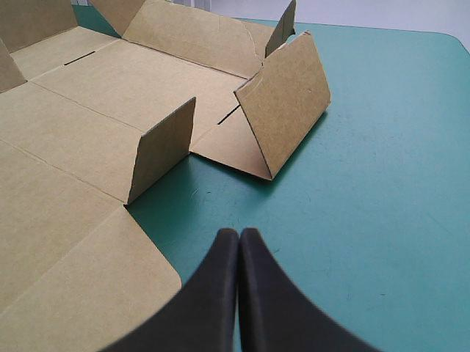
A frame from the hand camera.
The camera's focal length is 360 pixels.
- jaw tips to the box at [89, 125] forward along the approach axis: 31 cm
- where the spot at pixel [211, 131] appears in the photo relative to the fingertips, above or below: above
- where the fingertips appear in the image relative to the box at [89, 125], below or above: below
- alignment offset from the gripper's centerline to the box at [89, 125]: 17 cm to the left and 4 cm down
